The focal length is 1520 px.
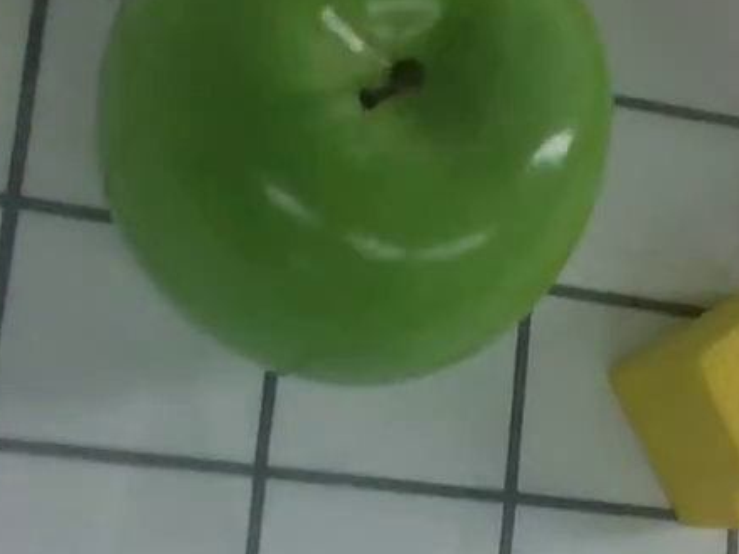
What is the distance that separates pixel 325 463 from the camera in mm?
278

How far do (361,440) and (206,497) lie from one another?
30 millimetres

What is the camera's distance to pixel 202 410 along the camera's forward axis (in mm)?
272

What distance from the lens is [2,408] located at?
0.859 feet

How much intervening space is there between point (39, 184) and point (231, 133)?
0.063m

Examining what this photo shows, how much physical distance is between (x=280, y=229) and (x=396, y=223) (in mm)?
17

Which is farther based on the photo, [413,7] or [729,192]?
[729,192]

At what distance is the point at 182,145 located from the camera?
222mm

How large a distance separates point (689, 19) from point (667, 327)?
65 millimetres

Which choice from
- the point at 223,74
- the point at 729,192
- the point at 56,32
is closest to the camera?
the point at 223,74

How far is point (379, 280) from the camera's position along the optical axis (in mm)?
223

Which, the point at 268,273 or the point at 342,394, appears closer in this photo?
the point at 268,273

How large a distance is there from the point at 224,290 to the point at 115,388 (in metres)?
0.049

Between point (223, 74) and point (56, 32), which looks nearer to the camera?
point (223, 74)

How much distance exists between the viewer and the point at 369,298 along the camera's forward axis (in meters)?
0.225

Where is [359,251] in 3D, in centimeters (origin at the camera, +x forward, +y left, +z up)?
(22.1, 0.1, 0.4)

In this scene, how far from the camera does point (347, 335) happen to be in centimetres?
22.9

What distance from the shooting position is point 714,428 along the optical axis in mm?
269

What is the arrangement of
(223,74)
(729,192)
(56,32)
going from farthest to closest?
(729,192) > (56,32) > (223,74)

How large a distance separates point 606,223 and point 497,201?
8.4cm

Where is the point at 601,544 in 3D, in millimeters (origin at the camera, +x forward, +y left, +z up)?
(292, -45, -52)

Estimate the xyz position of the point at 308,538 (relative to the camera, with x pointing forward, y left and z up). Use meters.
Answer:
(0.275, 0.011, -0.047)

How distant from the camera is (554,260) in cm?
23.5
